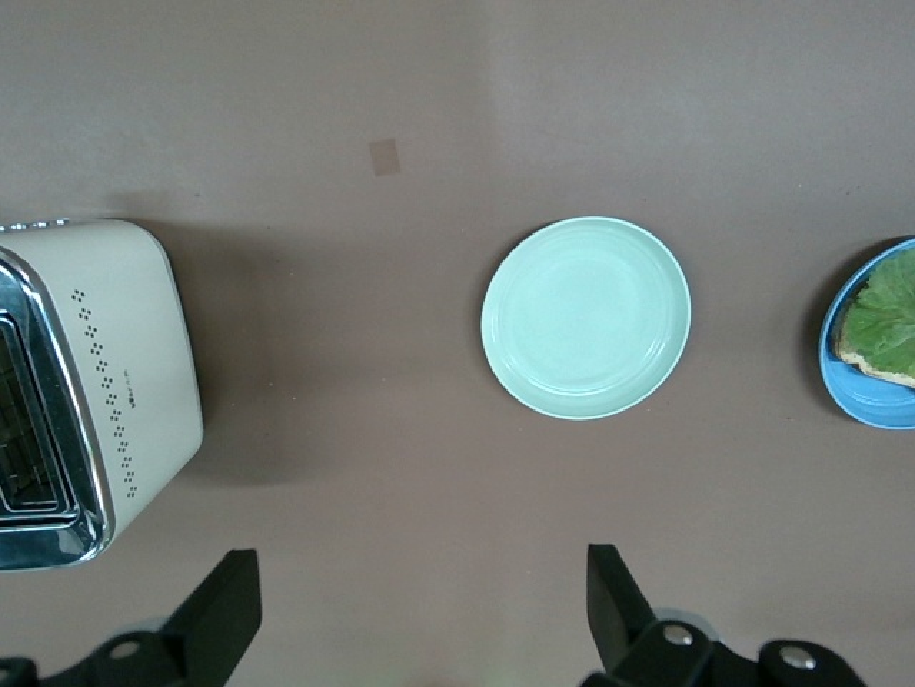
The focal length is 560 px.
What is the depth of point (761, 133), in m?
0.497
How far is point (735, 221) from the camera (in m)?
0.521
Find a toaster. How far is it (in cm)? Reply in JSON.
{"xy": [100, 400], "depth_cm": 40.0}
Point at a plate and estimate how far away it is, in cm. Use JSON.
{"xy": [586, 307], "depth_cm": 53.8}
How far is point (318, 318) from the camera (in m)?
0.547
